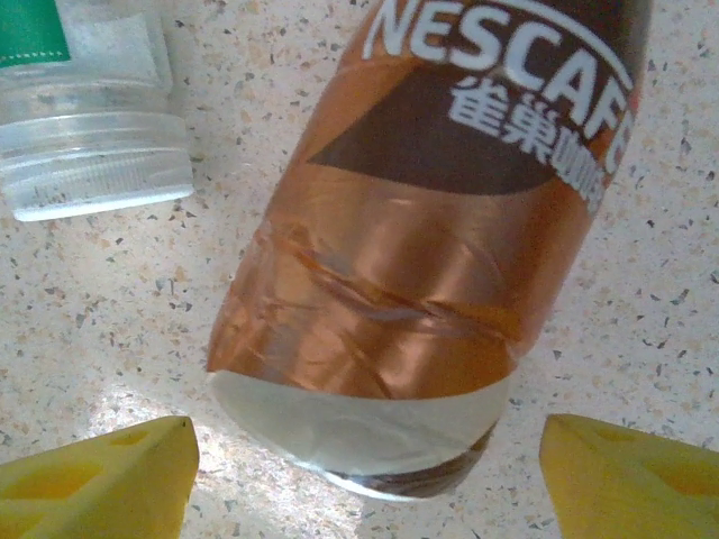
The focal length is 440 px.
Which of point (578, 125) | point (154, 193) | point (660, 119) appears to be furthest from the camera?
point (660, 119)

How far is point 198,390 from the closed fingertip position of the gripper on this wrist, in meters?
0.063

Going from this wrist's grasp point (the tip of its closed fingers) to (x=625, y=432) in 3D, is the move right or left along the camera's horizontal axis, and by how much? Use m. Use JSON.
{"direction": "right", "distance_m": 0.047}

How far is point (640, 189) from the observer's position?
0.389 feet

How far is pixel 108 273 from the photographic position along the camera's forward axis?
12.8 centimetres

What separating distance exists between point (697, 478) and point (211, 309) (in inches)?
4.55

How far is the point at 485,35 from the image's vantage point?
2.51 inches

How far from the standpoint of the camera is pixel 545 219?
0.066m

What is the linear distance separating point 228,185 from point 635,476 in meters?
0.112

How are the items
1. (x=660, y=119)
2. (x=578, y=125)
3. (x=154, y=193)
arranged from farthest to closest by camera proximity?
1. (x=660, y=119)
2. (x=154, y=193)
3. (x=578, y=125)

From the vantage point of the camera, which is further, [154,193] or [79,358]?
[79,358]

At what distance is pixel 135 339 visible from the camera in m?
0.130

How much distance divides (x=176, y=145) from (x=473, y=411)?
8.6 centimetres

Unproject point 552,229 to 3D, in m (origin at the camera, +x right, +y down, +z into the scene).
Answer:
(0.029, -0.007, 0.067)

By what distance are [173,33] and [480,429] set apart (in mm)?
124

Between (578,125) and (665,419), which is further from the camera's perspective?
(665,419)

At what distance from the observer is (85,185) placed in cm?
8.9

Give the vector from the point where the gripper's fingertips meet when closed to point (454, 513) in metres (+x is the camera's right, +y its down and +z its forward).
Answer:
(0.027, 0.038, 0.040)

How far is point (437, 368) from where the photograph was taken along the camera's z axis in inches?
2.54

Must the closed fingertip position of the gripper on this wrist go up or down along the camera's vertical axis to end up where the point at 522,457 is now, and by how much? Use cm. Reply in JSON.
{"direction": "down", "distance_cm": 2.0}

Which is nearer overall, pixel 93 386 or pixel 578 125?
pixel 578 125

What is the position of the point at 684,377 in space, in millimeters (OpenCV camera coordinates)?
(93, 30, 125)

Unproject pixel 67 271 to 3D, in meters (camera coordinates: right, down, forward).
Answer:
(-0.086, -0.001, 0.128)

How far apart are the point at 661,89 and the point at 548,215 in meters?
0.082

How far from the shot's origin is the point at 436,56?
0.065 metres

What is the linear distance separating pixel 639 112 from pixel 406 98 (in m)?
0.086

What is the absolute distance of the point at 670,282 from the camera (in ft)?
0.399
